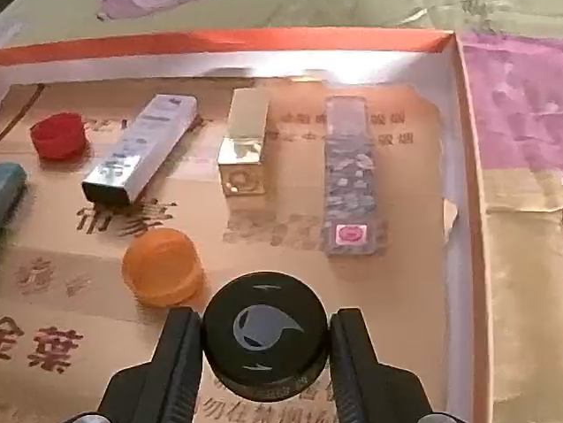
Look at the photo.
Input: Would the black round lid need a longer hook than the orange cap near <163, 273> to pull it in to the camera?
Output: No.
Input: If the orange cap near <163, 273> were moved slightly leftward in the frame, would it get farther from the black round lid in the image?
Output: Yes.
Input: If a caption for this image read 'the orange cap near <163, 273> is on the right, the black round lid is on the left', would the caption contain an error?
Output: Yes.
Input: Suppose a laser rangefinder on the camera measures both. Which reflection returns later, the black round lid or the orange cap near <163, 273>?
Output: The orange cap.
